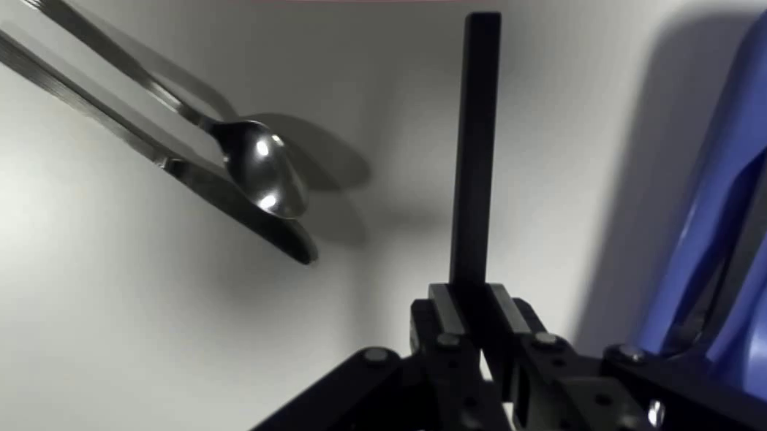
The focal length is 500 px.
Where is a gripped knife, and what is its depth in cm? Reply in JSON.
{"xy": [476, 150], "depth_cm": 15.8}
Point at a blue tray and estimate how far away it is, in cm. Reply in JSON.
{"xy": [764, 98], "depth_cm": 17.2}
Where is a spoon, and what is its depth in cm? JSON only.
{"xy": [262, 168], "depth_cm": 25.7}
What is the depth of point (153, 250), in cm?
32.2
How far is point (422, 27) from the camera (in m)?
0.224
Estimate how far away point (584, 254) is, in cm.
26.1
